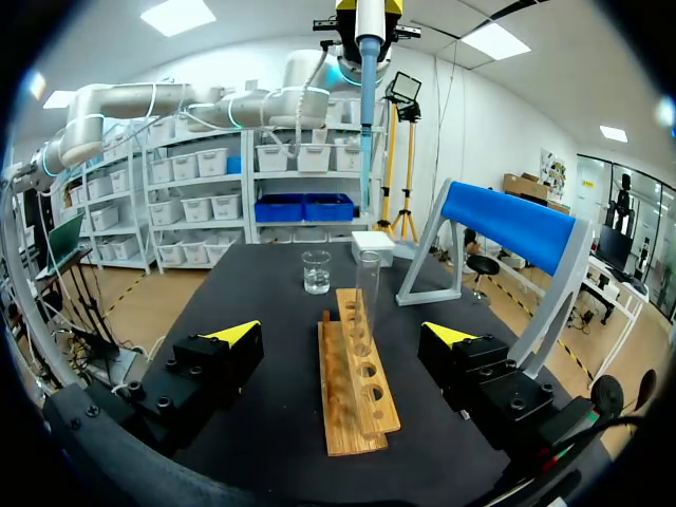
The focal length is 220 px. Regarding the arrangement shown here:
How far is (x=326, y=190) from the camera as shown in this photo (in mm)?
2370

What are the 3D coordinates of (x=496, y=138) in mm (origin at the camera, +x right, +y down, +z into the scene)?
(2199, -1550, 2335)

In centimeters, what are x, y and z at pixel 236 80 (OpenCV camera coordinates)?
(-116.9, -182.9, 172.4)

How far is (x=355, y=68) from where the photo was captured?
0.285 m

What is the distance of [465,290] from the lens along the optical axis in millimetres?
505

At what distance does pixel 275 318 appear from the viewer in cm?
40.5

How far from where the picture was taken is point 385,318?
1.372ft

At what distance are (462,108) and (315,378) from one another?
3.136m

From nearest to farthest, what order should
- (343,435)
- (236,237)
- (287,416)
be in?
(343,435), (287,416), (236,237)

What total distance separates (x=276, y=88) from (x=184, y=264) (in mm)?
2081

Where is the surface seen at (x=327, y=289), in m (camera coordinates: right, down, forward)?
(-0.034, 0.098, 0.509)

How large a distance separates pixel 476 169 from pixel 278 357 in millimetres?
3128

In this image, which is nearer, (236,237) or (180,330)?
(180,330)

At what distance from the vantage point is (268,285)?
51.1 cm

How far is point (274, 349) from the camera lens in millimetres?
330

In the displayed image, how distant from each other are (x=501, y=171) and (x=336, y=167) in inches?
99.16

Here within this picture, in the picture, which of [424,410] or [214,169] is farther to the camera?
[214,169]

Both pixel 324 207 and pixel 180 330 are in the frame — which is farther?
pixel 324 207

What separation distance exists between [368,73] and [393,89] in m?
1.690

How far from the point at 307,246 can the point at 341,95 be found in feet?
6.526

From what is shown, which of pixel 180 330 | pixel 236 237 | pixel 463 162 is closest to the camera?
pixel 180 330

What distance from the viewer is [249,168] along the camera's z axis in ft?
5.479

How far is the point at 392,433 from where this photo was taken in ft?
0.643
